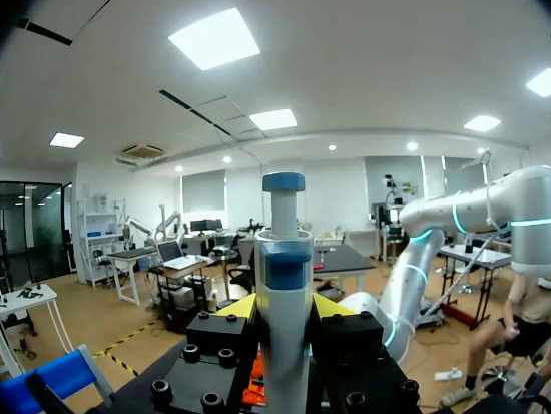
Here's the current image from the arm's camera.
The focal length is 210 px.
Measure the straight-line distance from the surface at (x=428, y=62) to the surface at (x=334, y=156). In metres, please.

3.74m.

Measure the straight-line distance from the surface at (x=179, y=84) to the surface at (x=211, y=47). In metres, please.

0.74m.

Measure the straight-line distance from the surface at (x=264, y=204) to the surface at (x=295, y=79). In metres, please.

3.76m.

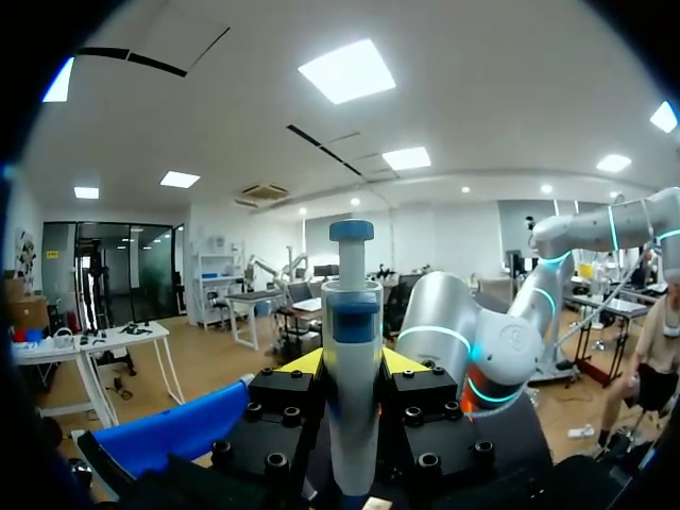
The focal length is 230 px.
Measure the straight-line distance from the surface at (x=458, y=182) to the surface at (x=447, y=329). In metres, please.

4.05m.

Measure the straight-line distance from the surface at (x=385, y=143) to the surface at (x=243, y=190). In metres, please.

2.78m.

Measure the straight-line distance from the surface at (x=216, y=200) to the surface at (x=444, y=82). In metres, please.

4.62m.

